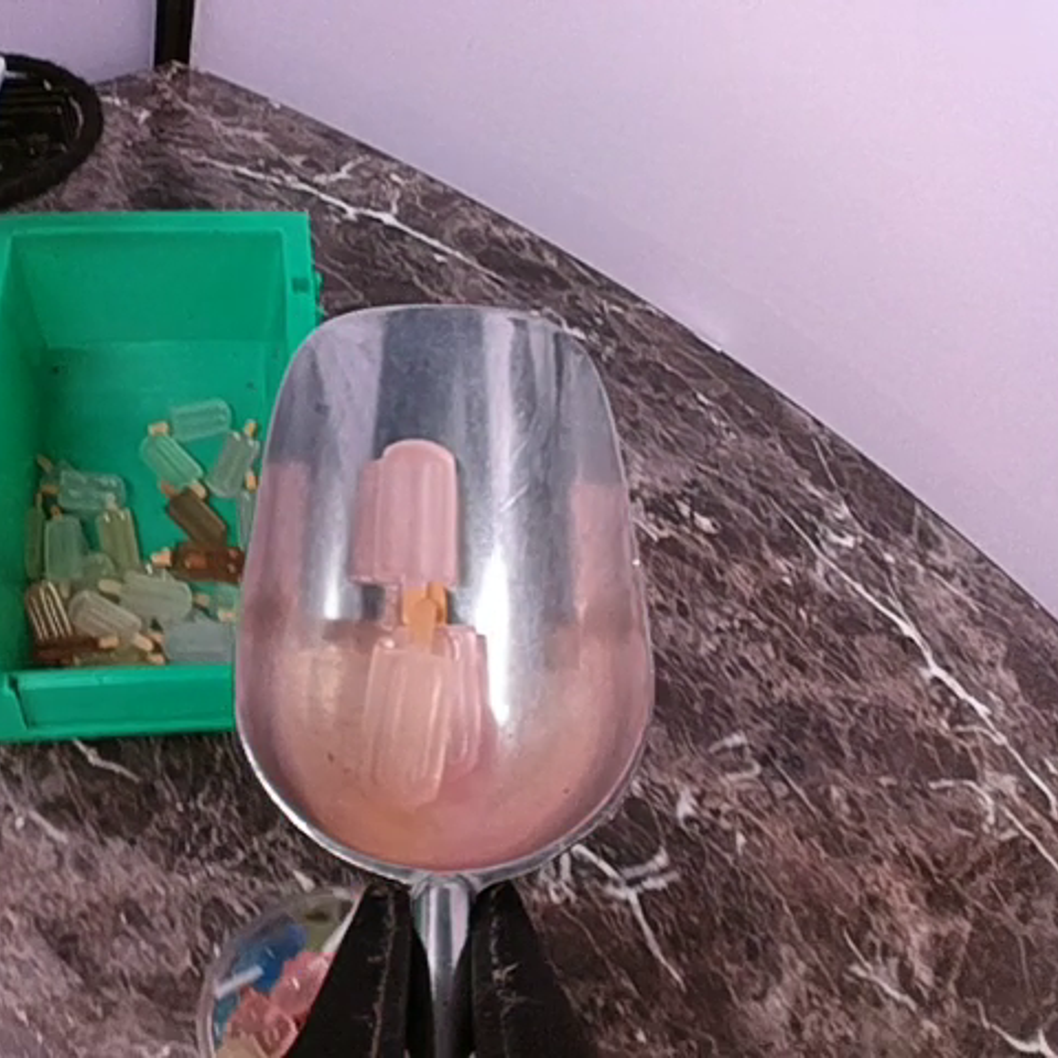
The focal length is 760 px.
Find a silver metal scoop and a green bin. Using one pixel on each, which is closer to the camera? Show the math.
Silver metal scoop: at (444, 660), depth ≈ 11.1 cm
Green bin: at (111, 318), depth ≈ 28.4 cm
Compare the depths: 11.1 < 28.4
Closer to the camera: silver metal scoop
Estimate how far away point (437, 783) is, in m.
0.100
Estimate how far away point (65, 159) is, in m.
0.193
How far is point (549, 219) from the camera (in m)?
0.564
